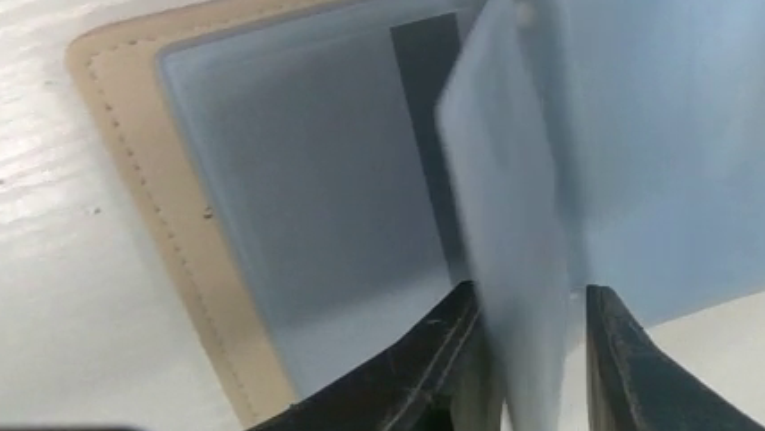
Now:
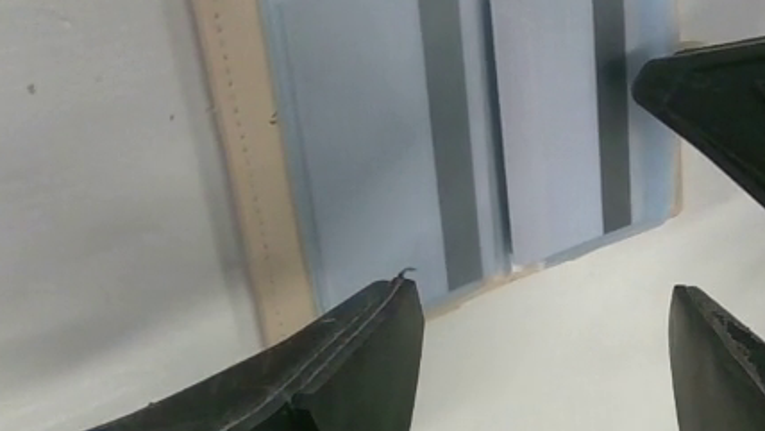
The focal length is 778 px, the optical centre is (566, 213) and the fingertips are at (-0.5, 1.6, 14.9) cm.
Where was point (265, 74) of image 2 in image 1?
[186, 165]
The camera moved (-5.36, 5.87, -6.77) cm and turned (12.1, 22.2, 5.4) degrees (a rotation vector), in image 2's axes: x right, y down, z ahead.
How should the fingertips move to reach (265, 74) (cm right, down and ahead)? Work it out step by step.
Match in image 1: (186, 165)
Lens distortion: small
Corrected for the turn = (186, 165) rotated by (-12.1, -22.2, -5.4) degrees = (-313, 413)
Disparity in x = -313 - 265 = -578 px
Pixels from centre = -313 - 566 = -879 px
Depth = (focal length * move right - pixels from centre * move ahead) / disparity = (778 * (-5.36) - (-879) * (-6.77)) / (-578) = (-4170.08 - 5950.83) / (-578) = -10120.91 / (-578) = 17.5 cm
Right of the camera = (x - centre x) * depth / focal length = (265 - 566) * 17.5 / 778 = -6.8 cm
Down from the camera = (y - centre y) * depth / focal length = (74 - 213) * 17.5 / 778 = -3.1 cm
From the fingertips = (right, down, depth) - fingertips = (-6.8, -3.1, 17.5) - (-0.5, 1.6, 14.9) = (-6.3, -4.7, 2.6) cm
Would the fingertips close on that exact spot? no
